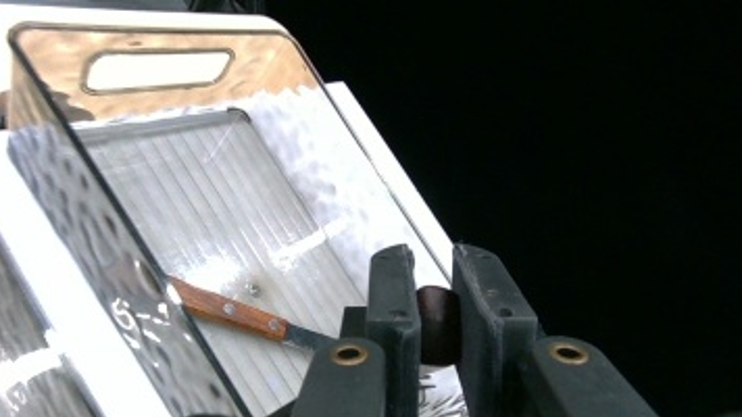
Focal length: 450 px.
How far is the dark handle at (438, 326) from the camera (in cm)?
9.7
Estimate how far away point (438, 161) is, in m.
1.03
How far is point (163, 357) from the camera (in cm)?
19.9
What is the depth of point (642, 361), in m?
0.97
